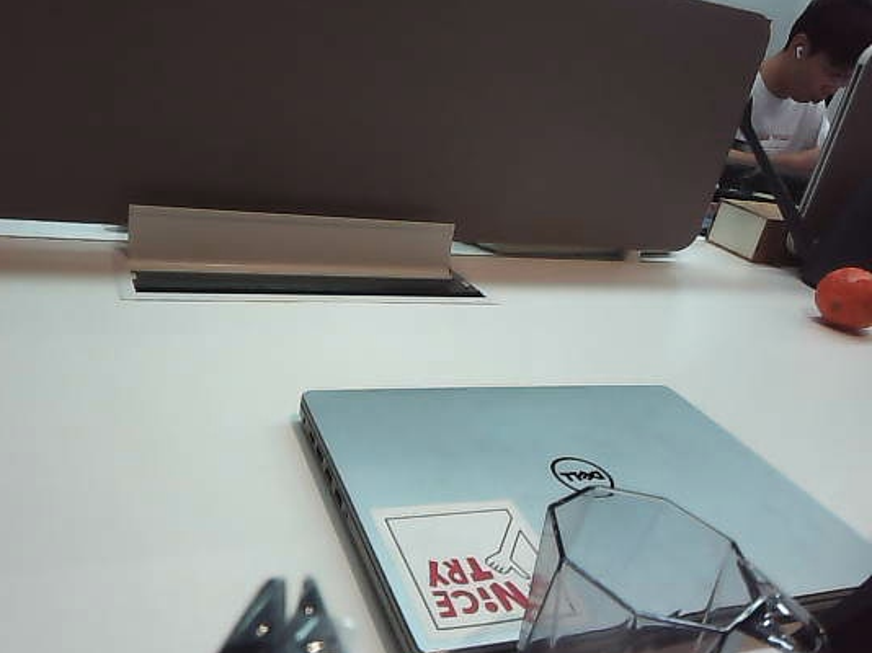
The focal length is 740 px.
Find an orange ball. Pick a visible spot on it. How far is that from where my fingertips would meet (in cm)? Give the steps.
Where the fingertips would meet: pixel (290, 607), depth ≈ 9.5 cm
Orange ball: pixel (846, 296), depth ≈ 90.2 cm
Ahead = object depth − fingertip depth = 90.2 − 9.5 = 80.7 cm
Right of the fingertips ≈ 59.4 cm
Down from the fingertips ≈ -5.5 cm
Total distance = √(ahead² + right² + down²) = √(80.7² + 59.4² + (-5.5)²) = 100.4 cm
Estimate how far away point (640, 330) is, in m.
0.803
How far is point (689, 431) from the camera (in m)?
0.559
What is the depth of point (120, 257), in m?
0.751
